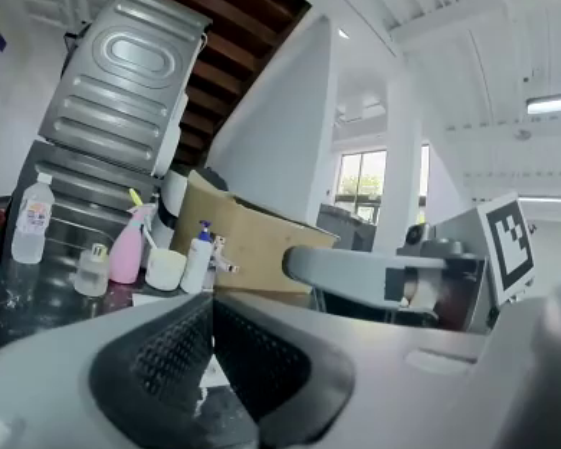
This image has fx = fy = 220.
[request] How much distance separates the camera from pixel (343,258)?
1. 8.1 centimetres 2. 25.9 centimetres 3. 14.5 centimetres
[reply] 3. 14.5 centimetres
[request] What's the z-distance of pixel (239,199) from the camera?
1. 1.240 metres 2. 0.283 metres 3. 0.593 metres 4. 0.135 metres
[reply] 1. 1.240 metres
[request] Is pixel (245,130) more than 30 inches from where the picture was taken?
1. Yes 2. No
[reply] 1. Yes
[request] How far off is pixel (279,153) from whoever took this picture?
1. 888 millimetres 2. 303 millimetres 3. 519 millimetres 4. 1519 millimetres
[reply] 4. 1519 millimetres
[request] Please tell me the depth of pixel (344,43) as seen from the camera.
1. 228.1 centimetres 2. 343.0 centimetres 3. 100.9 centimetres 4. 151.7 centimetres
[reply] 4. 151.7 centimetres
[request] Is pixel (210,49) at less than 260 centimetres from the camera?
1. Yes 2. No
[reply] 1. Yes
